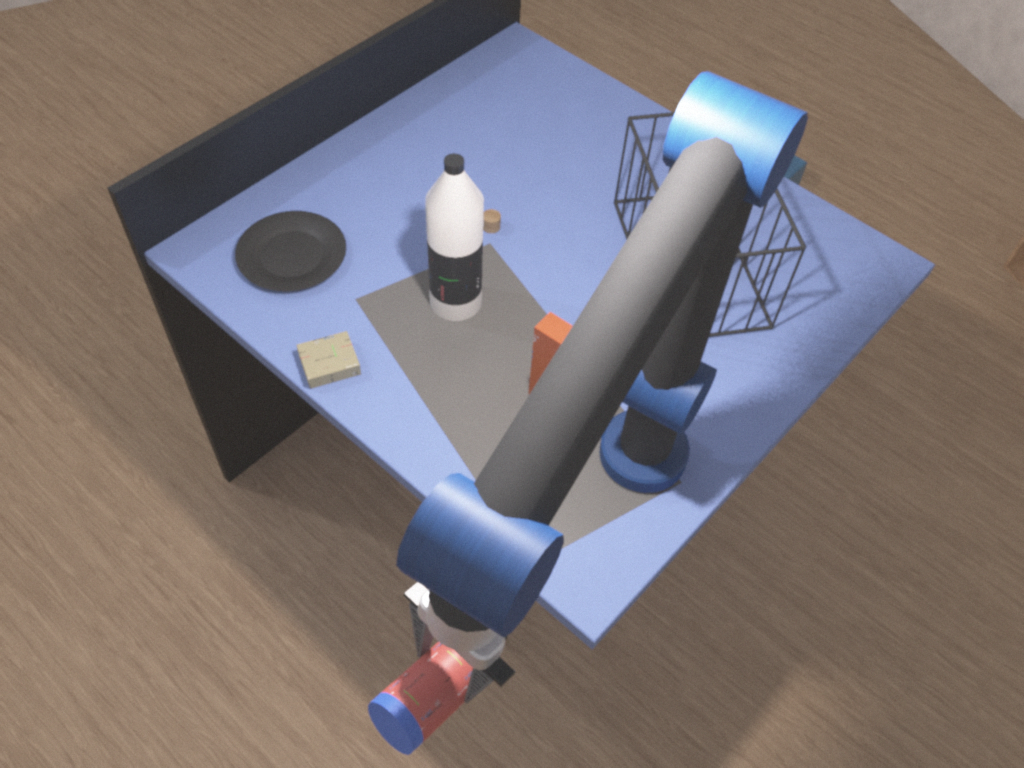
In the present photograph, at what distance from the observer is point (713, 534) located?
7.515 ft

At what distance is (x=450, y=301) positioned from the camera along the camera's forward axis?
158.2 cm

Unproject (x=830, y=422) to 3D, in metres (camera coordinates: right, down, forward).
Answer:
(0.818, 0.099, 2.490)

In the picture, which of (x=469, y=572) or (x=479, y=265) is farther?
(x=479, y=265)

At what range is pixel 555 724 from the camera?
79.51 inches

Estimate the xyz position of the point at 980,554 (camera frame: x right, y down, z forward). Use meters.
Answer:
(1.105, 0.402, 2.287)

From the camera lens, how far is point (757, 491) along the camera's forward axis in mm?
2363

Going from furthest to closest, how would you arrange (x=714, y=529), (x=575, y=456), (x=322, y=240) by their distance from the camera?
1. (x=714, y=529)
2. (x=322, y=240)
3. (x=575, y=456)

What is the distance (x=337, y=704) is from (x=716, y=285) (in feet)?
4.401

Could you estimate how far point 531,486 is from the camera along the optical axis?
83.7 cm

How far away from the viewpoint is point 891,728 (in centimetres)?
204.2

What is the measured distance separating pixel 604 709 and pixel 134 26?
9.041ft

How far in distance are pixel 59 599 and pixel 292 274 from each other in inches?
40.27

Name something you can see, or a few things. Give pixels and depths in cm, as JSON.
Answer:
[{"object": "box", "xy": [328, 359], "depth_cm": 153.3}, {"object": "cylinder", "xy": [491, 221], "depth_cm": 172.2}]

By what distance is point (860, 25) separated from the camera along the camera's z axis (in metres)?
3.509

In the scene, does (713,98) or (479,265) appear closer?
(713,98)

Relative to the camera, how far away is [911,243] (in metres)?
2.876

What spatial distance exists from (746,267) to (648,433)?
0.493 m
